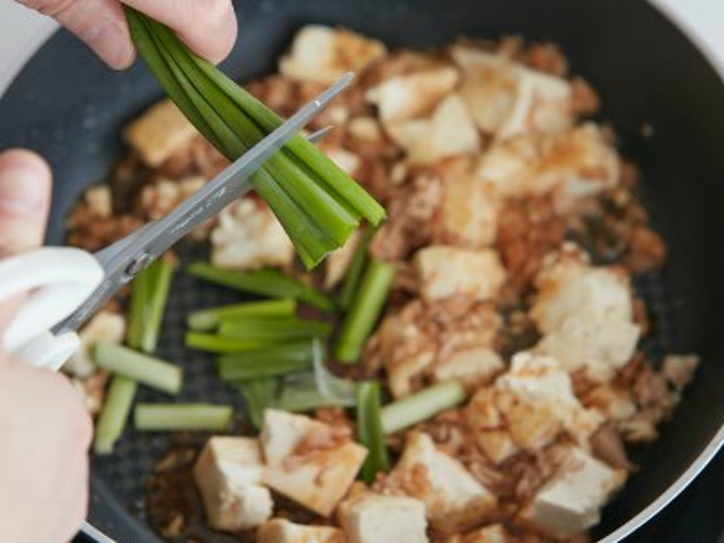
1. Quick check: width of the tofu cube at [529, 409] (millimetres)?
33
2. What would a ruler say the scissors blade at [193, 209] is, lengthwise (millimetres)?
109
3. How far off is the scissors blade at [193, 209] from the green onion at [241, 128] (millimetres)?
47
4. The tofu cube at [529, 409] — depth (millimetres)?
642
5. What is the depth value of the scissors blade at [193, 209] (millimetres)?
552
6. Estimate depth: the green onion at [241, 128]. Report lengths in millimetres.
591
